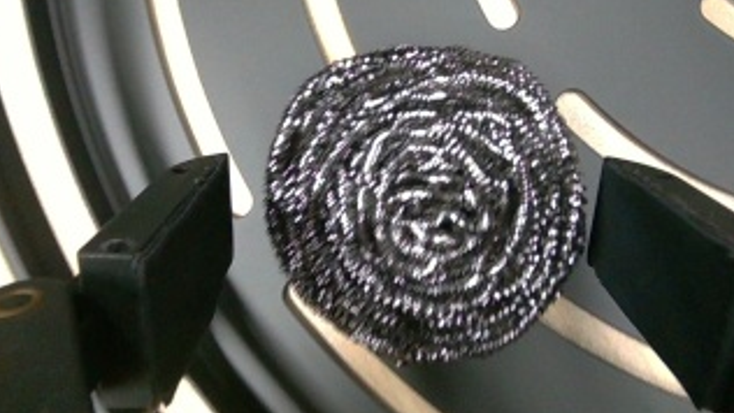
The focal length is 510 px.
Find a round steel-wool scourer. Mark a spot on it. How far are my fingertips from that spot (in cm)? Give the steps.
Where the fingertips would meet: at (401, 175), depth ≈ 11.2 cm
Round steel-wool scourer: at (426, 193), depth ≈ 8.8 cm
Ahead = object depth − fingertip depth = 8.8 − 11.2 = -2.4 cm
Right of the fingertips ≈ 0.2 cm
Down from the fingertips ≈ 0.2 cm
Distance = √(ahead² + right² + down²) = √((-2.4)² + 0.2² + 0.2²) = 2.4 cm
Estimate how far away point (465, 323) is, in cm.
9.3
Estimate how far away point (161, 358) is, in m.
0.070
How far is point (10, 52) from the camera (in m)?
0.140
